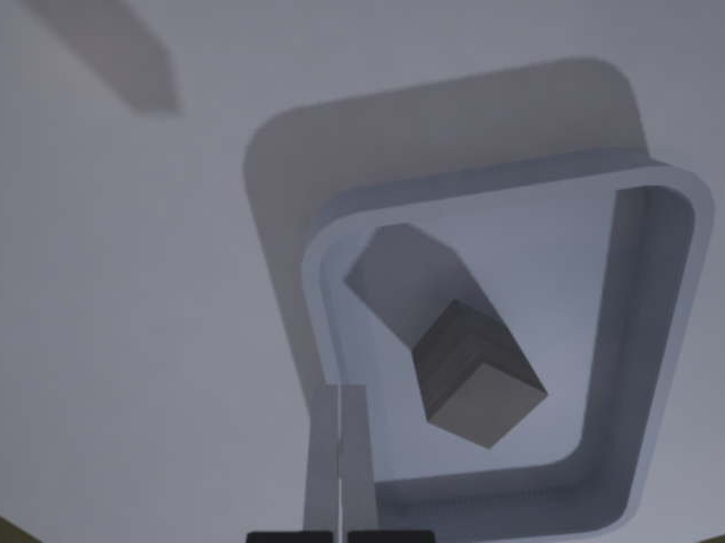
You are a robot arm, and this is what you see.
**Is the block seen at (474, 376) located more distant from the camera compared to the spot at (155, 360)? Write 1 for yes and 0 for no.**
0

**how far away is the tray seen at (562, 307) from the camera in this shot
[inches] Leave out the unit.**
8.8

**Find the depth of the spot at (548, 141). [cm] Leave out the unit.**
18.6

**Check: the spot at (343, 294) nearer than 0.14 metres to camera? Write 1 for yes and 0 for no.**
0

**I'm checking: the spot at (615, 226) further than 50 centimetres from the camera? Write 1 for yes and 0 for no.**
0

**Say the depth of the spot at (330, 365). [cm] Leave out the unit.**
19.6

